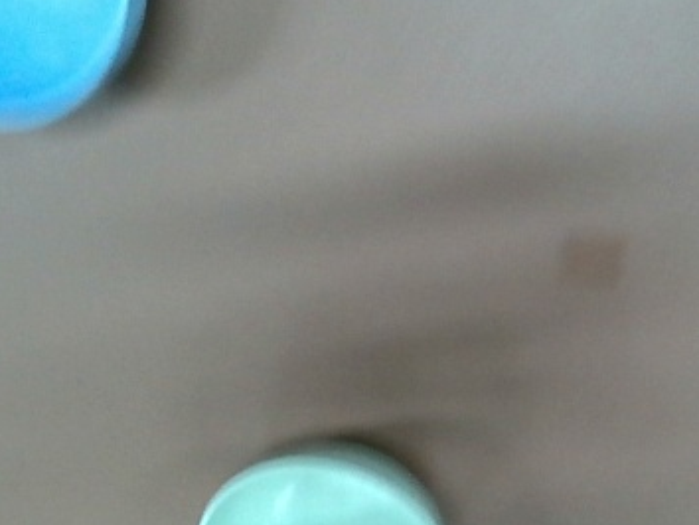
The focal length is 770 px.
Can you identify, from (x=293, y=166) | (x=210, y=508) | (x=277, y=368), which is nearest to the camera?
(x=210, y=508)

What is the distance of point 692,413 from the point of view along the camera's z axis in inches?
14.55

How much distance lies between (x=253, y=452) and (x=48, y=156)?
0.615 ft

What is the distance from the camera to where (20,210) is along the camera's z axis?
1.408ft

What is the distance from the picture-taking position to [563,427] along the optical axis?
1.275ft

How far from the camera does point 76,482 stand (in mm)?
470

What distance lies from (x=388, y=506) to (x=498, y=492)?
0.062 m

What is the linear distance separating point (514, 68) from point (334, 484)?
0.756 ft

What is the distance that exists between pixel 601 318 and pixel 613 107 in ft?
0.334

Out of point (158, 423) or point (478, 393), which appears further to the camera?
point (158, 423)

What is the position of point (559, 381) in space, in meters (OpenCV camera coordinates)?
(0.109, 0.062, 0.383)

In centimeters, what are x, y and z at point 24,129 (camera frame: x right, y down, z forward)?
(-15.9, -6.4, 41.3)

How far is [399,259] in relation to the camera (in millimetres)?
387

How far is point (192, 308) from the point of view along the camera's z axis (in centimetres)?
42.1

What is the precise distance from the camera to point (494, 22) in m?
0.348

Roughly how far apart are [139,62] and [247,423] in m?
0.193

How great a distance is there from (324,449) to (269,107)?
0.174 m

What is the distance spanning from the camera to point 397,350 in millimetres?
399

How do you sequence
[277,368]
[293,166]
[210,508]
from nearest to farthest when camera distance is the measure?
1. [210,508]
2. [293,166]
3. [277,368]

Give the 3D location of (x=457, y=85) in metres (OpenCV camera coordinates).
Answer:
(0.050, -0.081, 0.358)

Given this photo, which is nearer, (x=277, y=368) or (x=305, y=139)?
(x=305, y=139)

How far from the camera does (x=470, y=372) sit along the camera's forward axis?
39.3 centimetres

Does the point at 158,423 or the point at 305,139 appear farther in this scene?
the point at 158,423
